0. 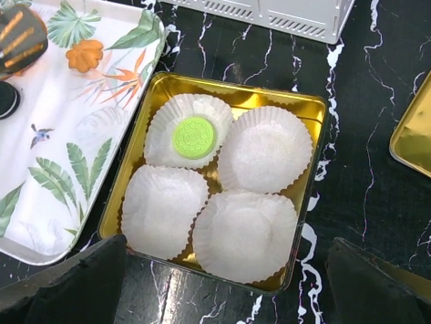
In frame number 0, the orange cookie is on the left.
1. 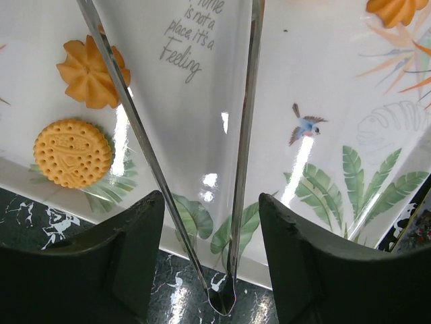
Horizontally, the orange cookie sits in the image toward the left.
